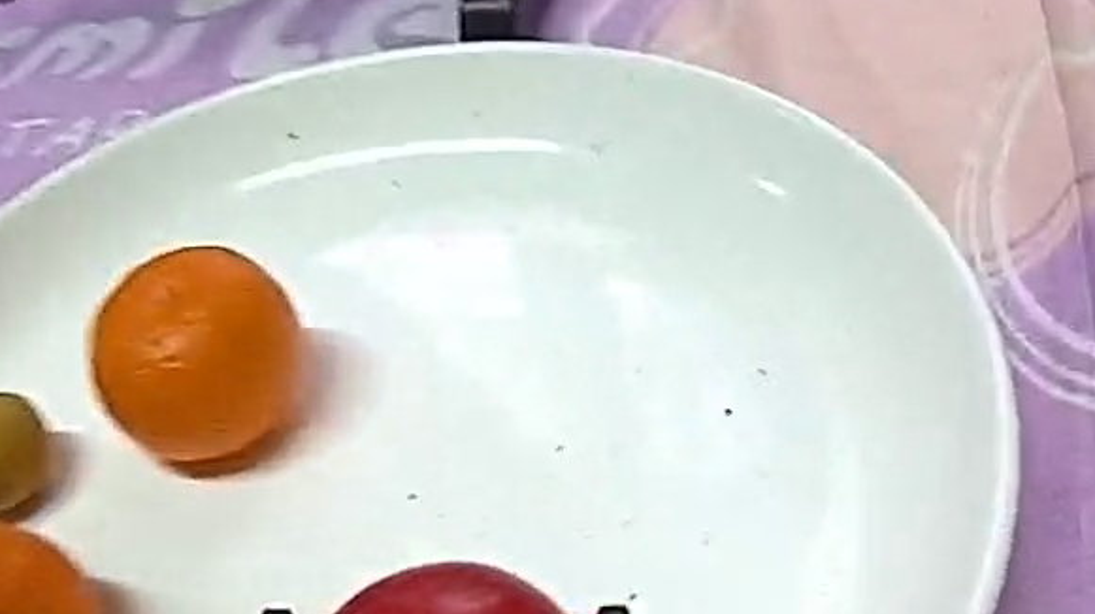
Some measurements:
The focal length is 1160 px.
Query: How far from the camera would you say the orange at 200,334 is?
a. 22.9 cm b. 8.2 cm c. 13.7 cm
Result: a. 22.9 cm
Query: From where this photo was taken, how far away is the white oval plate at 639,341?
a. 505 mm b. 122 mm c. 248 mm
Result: c. 248 mm
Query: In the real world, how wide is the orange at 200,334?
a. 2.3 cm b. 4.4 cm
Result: b. 4.4 cm
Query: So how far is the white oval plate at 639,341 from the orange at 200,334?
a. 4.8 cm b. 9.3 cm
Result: b. 9.3 cm
